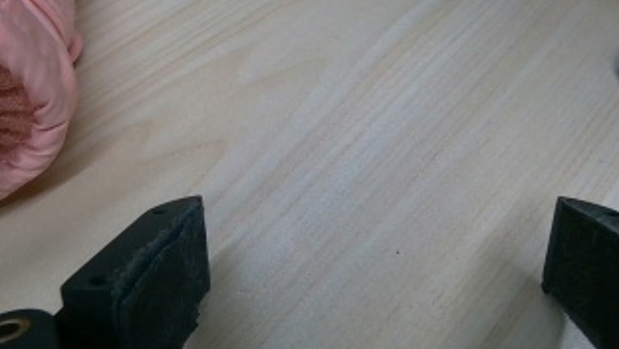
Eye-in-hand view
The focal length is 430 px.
Tell me how far into the scene the spot at pixel (6, 6) sits, measured from the camera.
9.5 centimeters
How far from the spot at pixel (6, 6) is the spot at pixel (439, 199)?
10.6 centimeters
What is the Euclidean distance between the spot at pixel (588, 191) and the spot at pixel (342, 252)?
6.8 centimeters
distance from camera to the spot at pixel (213, 153)?
12.3 centimeters
Along the viewing direction, how far away is the spot at pixel (241, 312)?
10.0 centimeters
In this photo, does the spot at pixel (12, 64) lie less than 20 centimeters from the point the shot was taken from?
Yes
